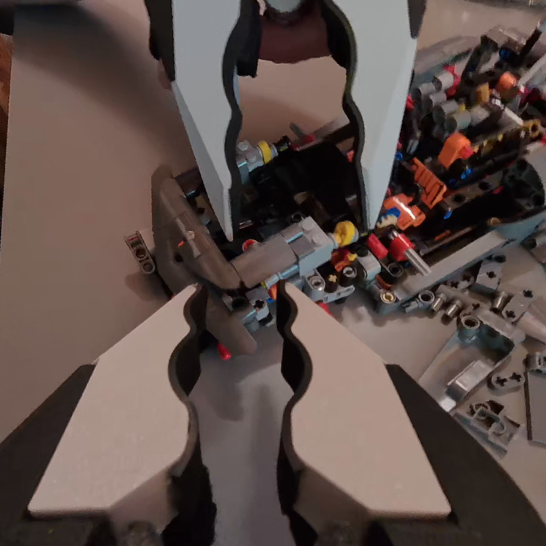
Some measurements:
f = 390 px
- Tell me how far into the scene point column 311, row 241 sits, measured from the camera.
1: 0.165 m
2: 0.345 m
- 1
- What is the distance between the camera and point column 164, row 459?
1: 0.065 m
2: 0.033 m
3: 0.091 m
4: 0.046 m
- 1
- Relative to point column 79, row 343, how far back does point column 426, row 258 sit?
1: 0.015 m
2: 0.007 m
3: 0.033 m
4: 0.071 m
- 3
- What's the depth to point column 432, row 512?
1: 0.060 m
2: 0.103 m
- 1
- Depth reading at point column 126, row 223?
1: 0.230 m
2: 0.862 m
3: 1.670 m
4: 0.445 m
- 1
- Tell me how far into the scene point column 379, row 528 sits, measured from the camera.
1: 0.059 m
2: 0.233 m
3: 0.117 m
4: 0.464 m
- 1
